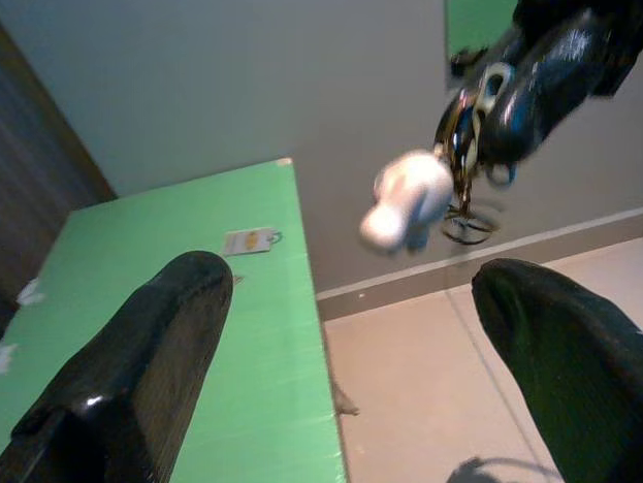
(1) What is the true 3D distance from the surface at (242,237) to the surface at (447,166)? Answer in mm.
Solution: 513
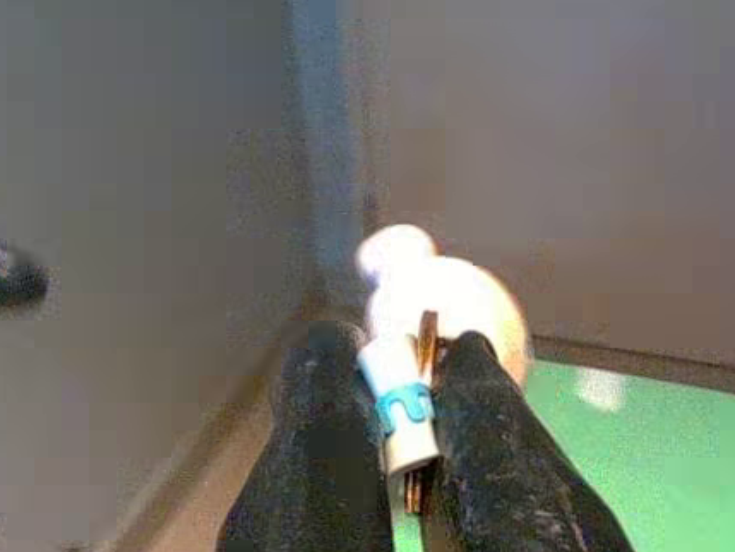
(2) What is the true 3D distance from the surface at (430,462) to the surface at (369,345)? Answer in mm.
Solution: 20
